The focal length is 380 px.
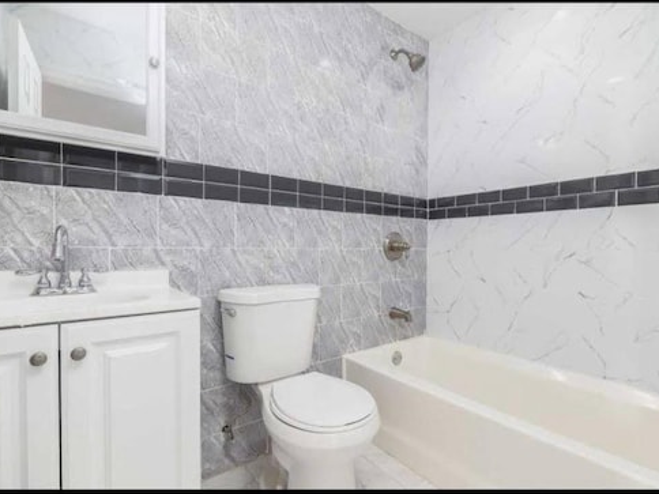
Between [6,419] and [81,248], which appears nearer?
[6,419]

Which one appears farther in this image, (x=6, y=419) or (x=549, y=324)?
(x=549, y=324)

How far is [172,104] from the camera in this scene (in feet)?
4.50

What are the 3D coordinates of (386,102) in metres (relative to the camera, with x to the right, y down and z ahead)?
(0.24, -0.61, 1.60)

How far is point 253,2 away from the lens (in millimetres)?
436

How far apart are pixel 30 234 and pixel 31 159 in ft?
0.74

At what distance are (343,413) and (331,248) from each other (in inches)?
32.3

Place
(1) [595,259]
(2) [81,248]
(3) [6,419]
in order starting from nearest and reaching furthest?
(3) [6,419], (2) [81,248], (1) [595,259]

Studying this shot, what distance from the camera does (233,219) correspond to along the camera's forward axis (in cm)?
153

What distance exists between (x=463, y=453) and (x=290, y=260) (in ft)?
3.19

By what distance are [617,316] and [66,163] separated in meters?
2.03

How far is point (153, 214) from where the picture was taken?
1368mm

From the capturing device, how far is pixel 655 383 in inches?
53.7

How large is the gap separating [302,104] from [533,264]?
1252mm

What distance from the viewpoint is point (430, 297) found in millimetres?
2109

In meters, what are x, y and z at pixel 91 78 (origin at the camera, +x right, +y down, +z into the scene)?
(-0.61, -0.43, 1.00)

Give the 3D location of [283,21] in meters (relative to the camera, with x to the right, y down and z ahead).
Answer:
(-0.06, -0.28, 0.47)

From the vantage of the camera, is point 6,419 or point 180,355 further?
point 180,355

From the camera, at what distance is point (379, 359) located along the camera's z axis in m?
1.80

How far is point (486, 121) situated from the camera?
1.71 meters

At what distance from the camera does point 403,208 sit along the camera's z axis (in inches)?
80.6

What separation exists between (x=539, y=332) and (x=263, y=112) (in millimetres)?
1549

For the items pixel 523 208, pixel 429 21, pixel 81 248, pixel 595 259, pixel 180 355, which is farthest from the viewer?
pixel 523 208
